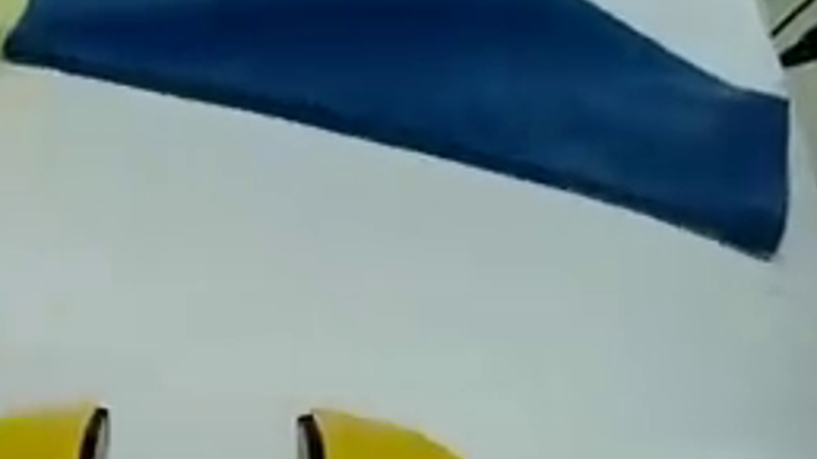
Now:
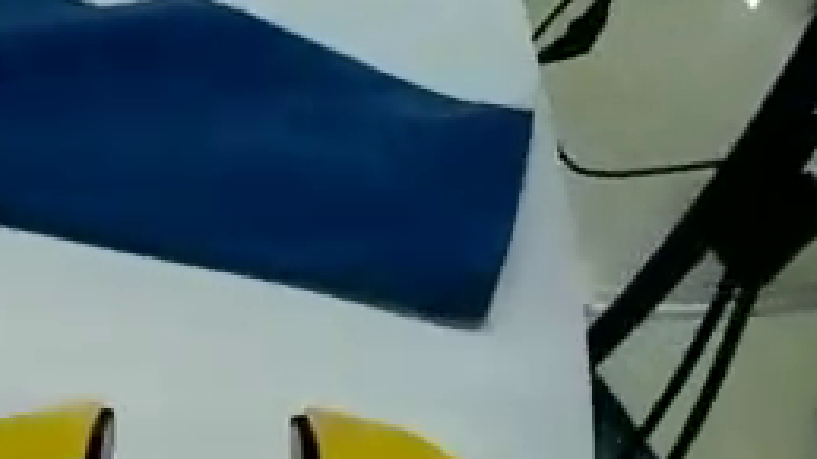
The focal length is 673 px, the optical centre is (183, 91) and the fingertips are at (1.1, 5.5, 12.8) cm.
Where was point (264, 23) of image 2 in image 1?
[581, 0]
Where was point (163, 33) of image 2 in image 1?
[490, 1]
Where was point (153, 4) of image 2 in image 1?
out of view
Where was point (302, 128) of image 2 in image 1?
[601, 97]
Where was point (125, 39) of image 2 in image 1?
[456, 3]
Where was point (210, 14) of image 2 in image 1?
out of view
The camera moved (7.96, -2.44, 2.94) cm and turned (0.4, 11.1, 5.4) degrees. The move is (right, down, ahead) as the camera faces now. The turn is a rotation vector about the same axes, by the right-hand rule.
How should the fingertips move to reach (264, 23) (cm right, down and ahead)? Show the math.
Same point in image 1: (581, 0)
Lens distortion: too large to triangulate
Depth by eye ≈ 24.1 cm
Right of the camera = (x - centre x) × depth / focal length = (264 - 183) × 24.1 / 673 = 2.9 cm
Down from the camera = (y - centre y) × depth / focal length = (23 - 91) × 24.1 / 673 = -2.4 cm
Offset = (right, down, depth) - fingertips = (2.9, -2.4, 24.1) - (1.1, 5.5, 12.8) = (1.8, -7.9, 11.3) cm
Between the fingers? no
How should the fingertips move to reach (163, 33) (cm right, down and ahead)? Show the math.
Same point in image 1: (490, 1)
Lens distortion: too large to triangulate
Depth by eye ≈ 23.7 cm
Right of the camera = (x - centre x) × depth / focal length = (163 - 183) × 23.7 / 673 = -0.7 cm
Down from the camera = (y - centre y) × depth / focal length = (33 - 91) × 23.7 / 673 = -2.0 cm
Offset = (right, down, depth) - fingertips = (-0.7, -2.0, 23.7) - (1.1, 5.5, 12.8) = (-1.8, -7.5, 10.9) cm
Between the fingers? no
